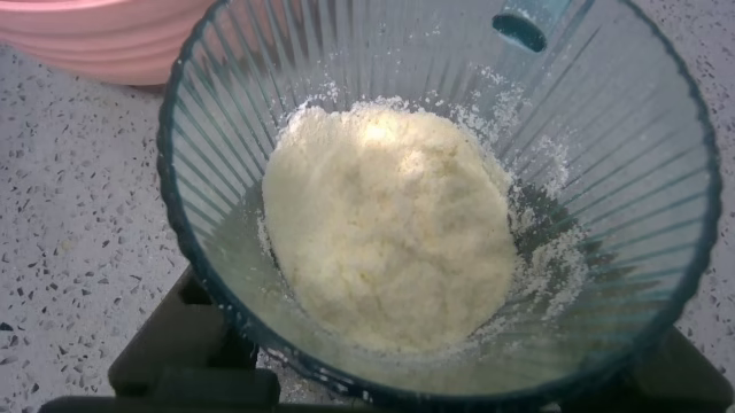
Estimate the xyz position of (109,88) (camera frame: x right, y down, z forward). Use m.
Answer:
(-0.129, -0.061, 0.186)

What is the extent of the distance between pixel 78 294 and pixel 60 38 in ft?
0.31

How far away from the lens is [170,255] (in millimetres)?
156

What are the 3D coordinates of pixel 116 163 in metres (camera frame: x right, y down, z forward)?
(-0.115, -0.022, 0.171)

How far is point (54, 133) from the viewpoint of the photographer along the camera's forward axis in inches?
6.92

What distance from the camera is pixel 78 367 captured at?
13.9cm

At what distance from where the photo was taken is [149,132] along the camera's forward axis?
17.8 centimetres

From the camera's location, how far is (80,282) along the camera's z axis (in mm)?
150

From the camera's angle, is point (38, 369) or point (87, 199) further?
point (87, 199)

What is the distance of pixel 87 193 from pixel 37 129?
4.7cm

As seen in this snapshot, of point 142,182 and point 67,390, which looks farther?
point 142,182

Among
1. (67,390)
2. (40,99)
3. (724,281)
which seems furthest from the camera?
(40,99)

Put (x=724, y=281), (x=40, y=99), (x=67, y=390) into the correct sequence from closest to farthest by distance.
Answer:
(x=67, y=390) → (x=724, y=281) → (x=40, y=99)

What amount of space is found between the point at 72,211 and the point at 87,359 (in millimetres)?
64

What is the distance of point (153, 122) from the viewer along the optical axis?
0.18 meters

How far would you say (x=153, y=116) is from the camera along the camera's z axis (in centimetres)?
18.1

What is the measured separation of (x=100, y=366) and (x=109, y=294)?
0.03 meters

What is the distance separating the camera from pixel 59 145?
17.4cm

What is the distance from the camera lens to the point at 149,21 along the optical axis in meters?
0.12

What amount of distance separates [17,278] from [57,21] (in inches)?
4.14

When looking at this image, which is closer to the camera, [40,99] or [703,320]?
[703,320]

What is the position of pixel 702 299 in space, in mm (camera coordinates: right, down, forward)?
(143, 38, 156)

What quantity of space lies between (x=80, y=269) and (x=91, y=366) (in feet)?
0.13
